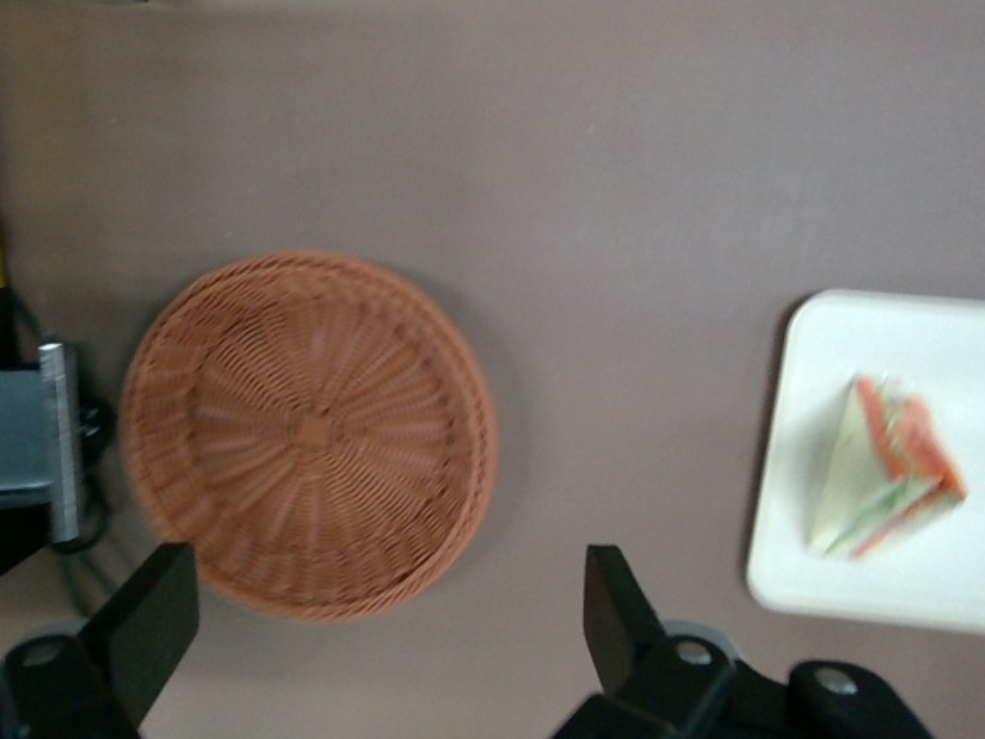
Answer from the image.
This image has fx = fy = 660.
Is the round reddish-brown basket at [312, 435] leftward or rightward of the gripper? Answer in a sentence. Relative to the end effector, the round reddish-brown basket at [312, 435] falls on the left.
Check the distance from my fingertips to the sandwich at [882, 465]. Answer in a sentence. The straight-line distance between the gripper tips and the sandwich at [882, 465] is 42.3 centimeters.
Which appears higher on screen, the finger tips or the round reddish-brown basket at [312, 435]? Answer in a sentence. In the frame, the round reddish-brown basket at [312, 435] appears higher than the finger tips.
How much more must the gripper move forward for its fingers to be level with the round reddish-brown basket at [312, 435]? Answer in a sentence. For the fingertips to be even with the round reddish-brown basket at [312, 435], the arm must advance 37.1 centimeters.
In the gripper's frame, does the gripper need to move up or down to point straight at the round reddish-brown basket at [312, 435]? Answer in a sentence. In the gripper's frame, pointing straight at the round reddish-brown basket at [312, 435] requires the gripper to move down.
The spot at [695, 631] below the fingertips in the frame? Yes.
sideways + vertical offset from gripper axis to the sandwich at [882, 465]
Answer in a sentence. The in-plane displacement from the gripper axis to the sandwich at [882, 465] amounts to 31.2 centimeters to the right and 8.1 centimeters down.
